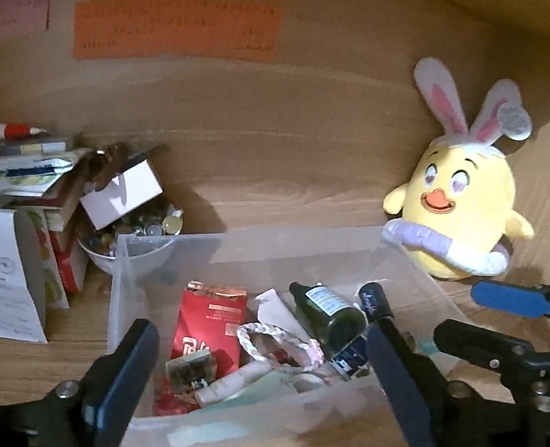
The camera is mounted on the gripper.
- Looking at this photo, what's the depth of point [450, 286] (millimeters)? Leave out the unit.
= 380
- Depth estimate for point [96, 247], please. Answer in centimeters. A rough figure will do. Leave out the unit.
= 27
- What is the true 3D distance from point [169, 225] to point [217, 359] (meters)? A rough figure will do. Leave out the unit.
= 0.14
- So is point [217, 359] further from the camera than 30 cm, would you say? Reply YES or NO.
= NO.
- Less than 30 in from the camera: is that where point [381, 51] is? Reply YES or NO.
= YES.
